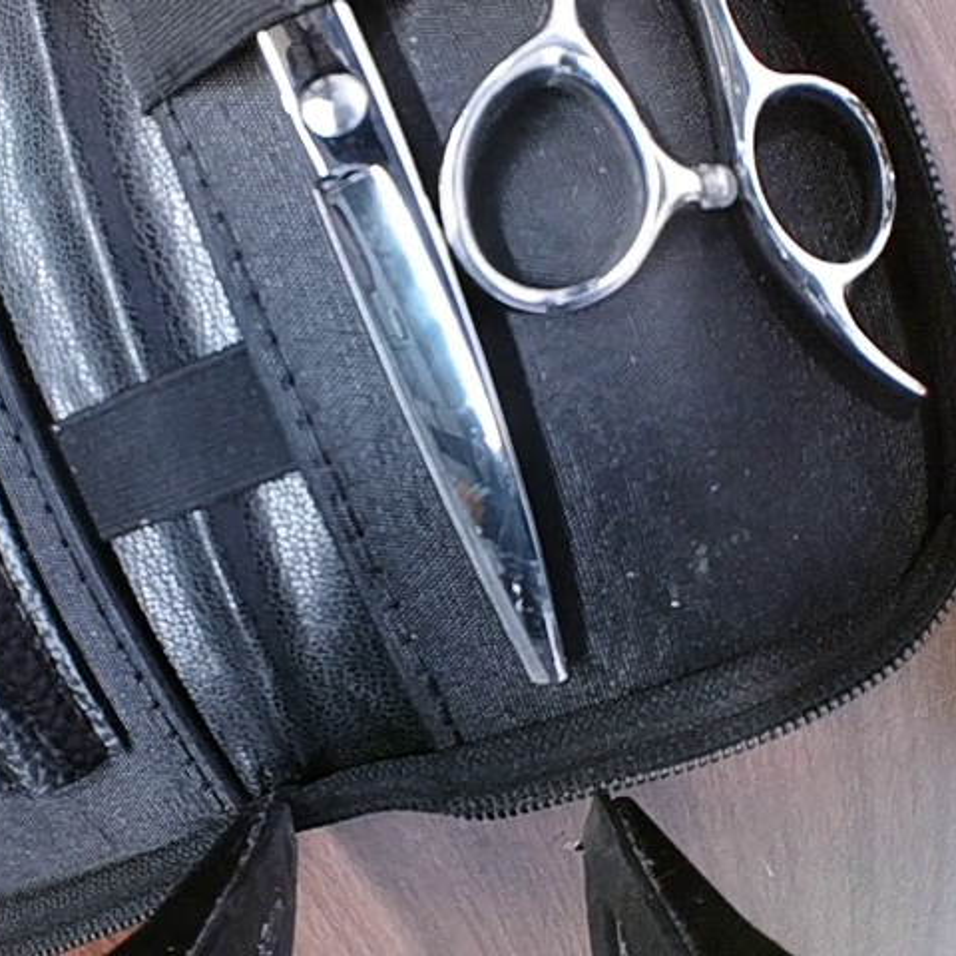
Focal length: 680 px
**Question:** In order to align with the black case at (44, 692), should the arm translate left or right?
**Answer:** left

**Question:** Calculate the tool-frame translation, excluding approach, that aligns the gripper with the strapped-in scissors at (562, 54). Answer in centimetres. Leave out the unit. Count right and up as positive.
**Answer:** 1, 10

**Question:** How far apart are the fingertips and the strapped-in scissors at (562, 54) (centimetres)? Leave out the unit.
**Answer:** 10

